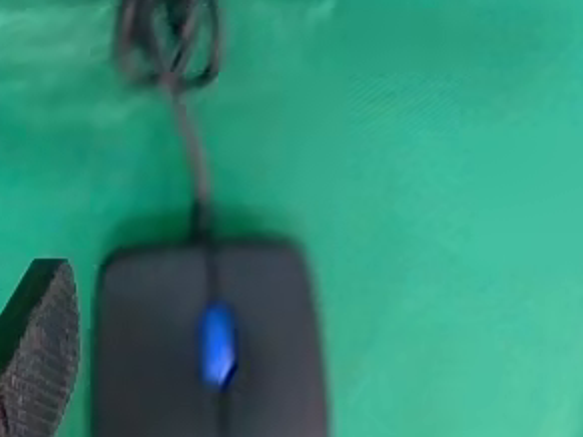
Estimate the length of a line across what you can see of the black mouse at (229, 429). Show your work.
True size ≈ 5.4 cm
Opposite edges: (92, 435), (326, 425)
Size in pixels = √((326 − 92)² + (435 − 425)²) = 234 px
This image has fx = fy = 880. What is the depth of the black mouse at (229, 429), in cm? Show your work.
Distance from the camera = focal length × true size ÷ size in pixels = 880 × 5.4 ÷ 234 = 20.3 cm
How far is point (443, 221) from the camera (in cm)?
21.4
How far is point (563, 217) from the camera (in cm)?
22.6
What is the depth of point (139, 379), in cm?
18.6
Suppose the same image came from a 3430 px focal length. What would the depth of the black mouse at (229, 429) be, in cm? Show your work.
Distance from the camera = focal length × true size ÷ size in pixels = 3430 × 5.4 ÷ 234 = 79.2 cm
